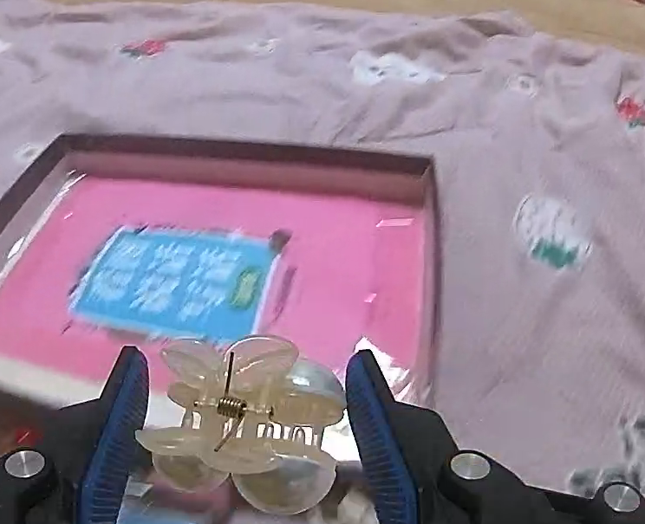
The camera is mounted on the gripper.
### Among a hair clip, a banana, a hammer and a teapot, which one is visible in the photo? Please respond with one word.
Clip

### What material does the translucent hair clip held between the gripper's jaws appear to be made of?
Plastic and a metal spring

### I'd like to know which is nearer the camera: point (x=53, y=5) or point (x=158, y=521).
point (x=158, y=521)

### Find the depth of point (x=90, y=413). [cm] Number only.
8.5

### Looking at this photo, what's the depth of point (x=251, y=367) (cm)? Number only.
12.4

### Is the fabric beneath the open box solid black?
No, it is not.

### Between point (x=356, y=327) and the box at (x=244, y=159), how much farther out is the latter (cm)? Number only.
8.1

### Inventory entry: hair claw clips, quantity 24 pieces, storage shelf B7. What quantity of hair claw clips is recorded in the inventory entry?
24 pieces

